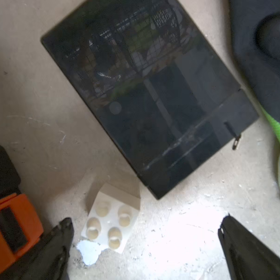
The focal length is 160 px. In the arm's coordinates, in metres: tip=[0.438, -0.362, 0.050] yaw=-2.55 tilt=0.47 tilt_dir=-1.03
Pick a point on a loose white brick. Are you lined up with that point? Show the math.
Loose white brick: pixel (110, 221)
Where the gripper would land: (149, 201)
Gap right in the picture ≈ -0.033 m
Gap up in the picture ≈ -0.015 m
Picture right, in the arm's axes = (cos(yaw), sin(yaw)) = (cos(-2.55), sin(-2.55)) = (-0.830, -0.558)
Picture up, in the arm's axes = (-sin(yaw), cos(yaw)) = (0.558, -0.830)
Move = gap right * picture right + gap up * picture up = -0.033 * (-0.830, -0.558) + (-0.015) * (0.558, -0.830) = (0.019, 0.031) m
New position = tip + move = (0.438, -0.362) + (0.019, 0.031) = (0.457, -0.331) m
Distance to move = sqrt(0.019^2 + 0.031^2) = 0.036 m
Lined up (within 0.02 m)? 0.036 >= 0.02, so no
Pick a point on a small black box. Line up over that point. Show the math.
Small black box: pixel (146, 101)
Where the gripper would land: (149, 201)
Gap right in the picture ≈ -0.003 m
Gap up in the picture ≈ 0.068 m
Picture right, in the arm's axes = (cos(yaw), sin(yaw)) = (cos(-2.55), sin(-2.55)) = (-0.830, -0.558)
Picture up, in the arm's axes = (-sin(yaw), cos(yaw)) = (0.558, -0.830)
Move = gap right * picture right + gap up * picture up = -0.003 * (-0.830, -0.558) + 0.068 * (0.558, -0.830) = (0.040, -0.055) m
New position = tip + move = (0.438, -0.362) + (0.040, -0.055) = (0.478, -0.417) m
Distance to move = sqrt(0.040^2 + (-0.055)^2) = 0.068 m
Lined up to begin with (within 0.02 m)? 0.068 >= 0.02, so no
